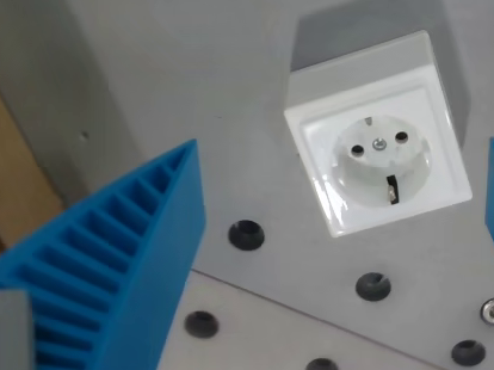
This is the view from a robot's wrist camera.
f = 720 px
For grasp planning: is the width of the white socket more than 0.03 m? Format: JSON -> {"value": true}
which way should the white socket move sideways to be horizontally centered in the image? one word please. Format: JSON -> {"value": "left"}
